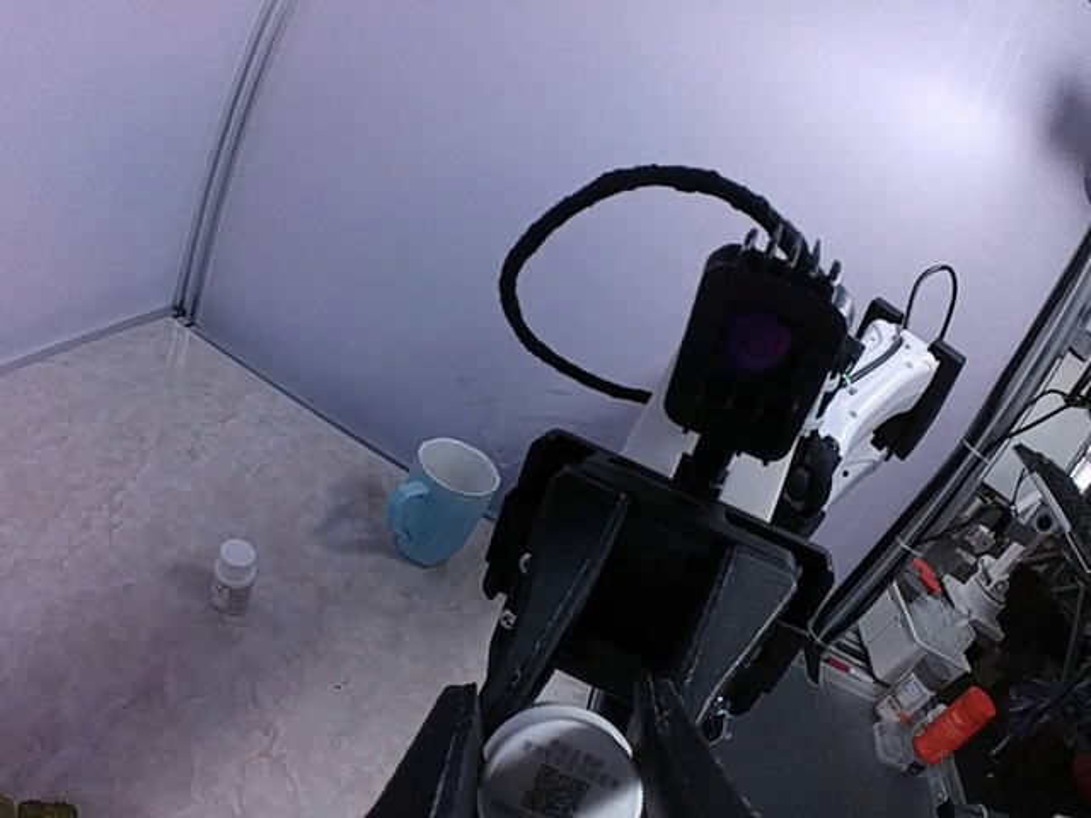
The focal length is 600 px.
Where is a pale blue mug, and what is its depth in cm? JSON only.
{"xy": [433, 512], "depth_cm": 53.5}
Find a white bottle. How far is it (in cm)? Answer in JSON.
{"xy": [236, 563], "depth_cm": 40.3}
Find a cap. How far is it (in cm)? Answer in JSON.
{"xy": [566, 767], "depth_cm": 7.8}
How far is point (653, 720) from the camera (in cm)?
7.8
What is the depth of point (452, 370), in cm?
73.5
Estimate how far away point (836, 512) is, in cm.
67.5
